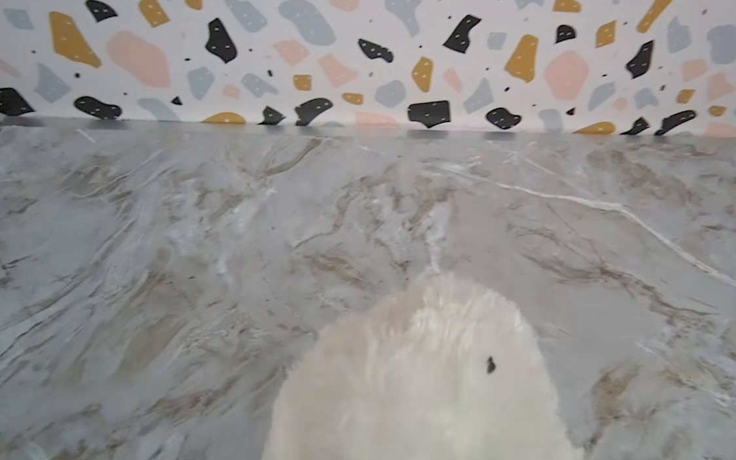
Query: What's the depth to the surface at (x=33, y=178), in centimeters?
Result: 51.0
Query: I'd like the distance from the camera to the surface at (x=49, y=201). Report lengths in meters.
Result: 0.490
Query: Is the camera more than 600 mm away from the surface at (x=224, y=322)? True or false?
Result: False.
